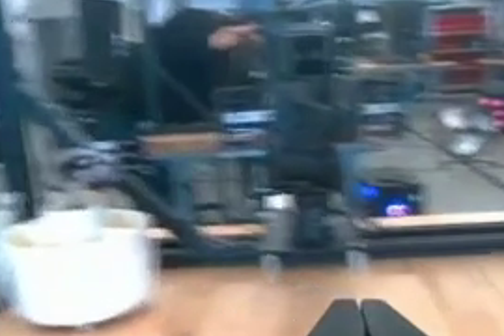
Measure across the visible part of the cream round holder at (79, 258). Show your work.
Physical span ≈ 11.4 cm
Opposite edges: (77, 210), (77, 325)
Span in pixels = 325 − 210 = 115 px
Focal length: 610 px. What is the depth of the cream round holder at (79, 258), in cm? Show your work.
Distance = focal length × physical span / span in pixels = 610 × 11.4 / 115 = 60.5 cm
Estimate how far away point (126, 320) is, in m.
0.628
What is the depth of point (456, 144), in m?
4.098
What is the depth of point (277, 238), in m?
0.766
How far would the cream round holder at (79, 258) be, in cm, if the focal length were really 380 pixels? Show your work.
Distance = focal length × physical span / span in pixels = 380 × 11.4 / 115 = 37.7 cm
